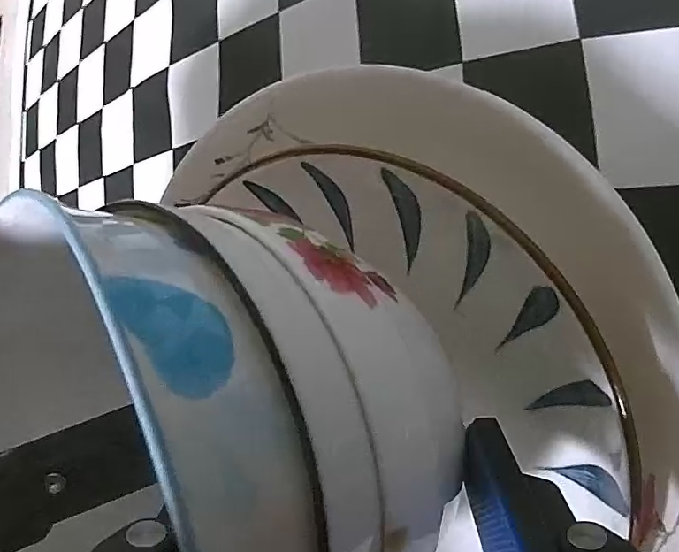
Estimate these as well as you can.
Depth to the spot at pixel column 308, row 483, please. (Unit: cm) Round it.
8 cm
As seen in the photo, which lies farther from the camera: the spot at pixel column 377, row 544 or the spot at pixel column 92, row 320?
the spot at pixel column 92, row 320
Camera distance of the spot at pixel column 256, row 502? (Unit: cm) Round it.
7 cm
